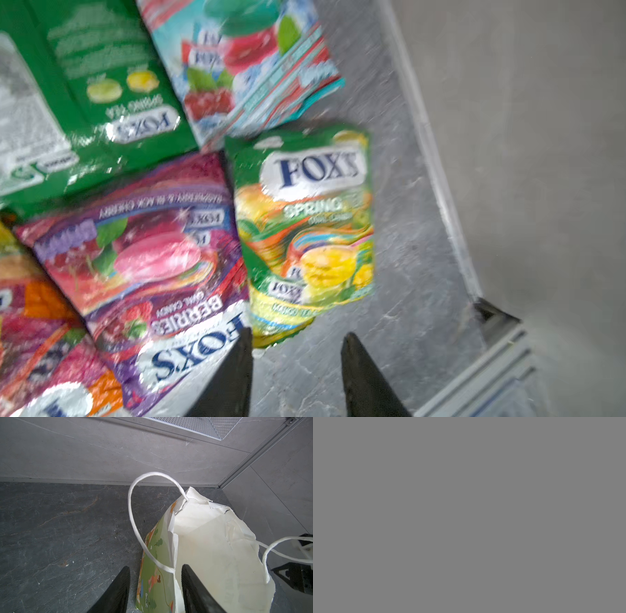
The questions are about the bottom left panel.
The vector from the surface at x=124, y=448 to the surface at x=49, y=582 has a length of 0.421 m.
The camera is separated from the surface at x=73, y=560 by 0.305 m.
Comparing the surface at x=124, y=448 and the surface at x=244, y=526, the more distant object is the surface at x=124, y=448.
